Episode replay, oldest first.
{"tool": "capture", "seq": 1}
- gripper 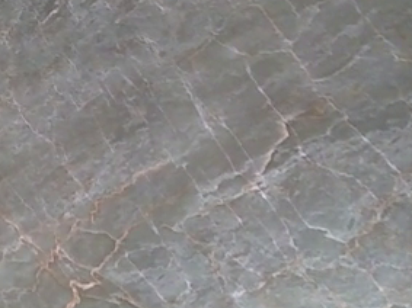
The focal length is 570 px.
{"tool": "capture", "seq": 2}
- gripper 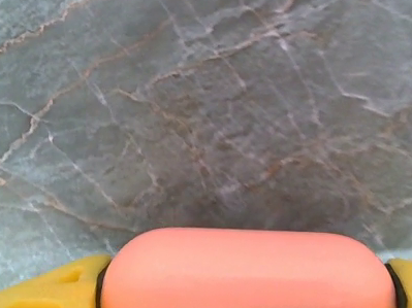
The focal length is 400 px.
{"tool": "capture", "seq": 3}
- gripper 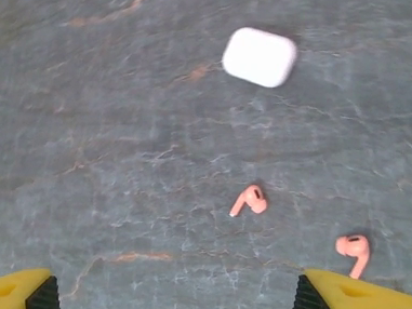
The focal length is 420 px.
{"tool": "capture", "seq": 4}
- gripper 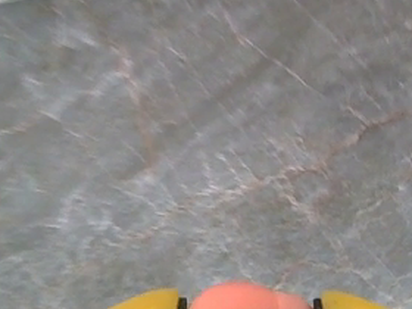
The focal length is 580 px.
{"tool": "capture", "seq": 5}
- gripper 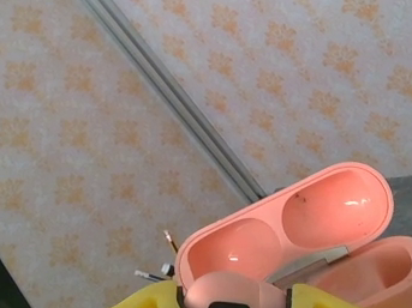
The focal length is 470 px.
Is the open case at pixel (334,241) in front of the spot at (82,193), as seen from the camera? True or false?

true

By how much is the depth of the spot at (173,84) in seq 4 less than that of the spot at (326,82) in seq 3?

16.6 centimeters

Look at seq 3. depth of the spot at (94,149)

41.4 centimeters

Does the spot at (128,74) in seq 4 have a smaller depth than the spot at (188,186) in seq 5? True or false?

true

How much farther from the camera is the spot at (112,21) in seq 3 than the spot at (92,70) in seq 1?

23.8 centimeters

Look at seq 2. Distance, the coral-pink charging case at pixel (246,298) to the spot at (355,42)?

5.5 centimeters

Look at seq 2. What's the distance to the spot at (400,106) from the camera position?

8.5 centimeters

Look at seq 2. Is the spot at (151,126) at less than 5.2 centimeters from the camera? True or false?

false

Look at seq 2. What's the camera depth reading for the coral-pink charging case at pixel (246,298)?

7.2 centimeters

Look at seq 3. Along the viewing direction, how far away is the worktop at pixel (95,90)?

42.8 centimeters

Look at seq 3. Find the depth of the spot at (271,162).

35.4 centimeters

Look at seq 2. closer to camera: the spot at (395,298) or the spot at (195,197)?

the spot at (395,298)

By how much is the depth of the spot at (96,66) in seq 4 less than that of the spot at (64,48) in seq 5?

61.2 centimeters

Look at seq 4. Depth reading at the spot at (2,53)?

20.1 centimeters

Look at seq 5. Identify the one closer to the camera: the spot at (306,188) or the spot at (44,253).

the spot at (306,188)

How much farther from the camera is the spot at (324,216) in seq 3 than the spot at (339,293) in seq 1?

14.8 centimeters

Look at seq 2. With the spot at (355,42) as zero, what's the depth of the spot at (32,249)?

3.2 centimeters

